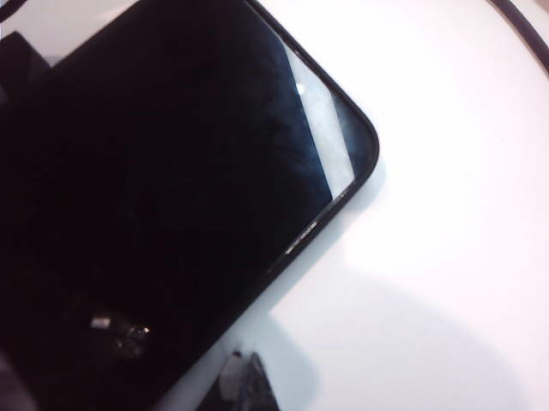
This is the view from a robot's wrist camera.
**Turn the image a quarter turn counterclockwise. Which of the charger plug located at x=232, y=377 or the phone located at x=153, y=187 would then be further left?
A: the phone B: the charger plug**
A: the phone

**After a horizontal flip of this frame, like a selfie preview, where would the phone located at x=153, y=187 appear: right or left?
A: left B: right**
B: right

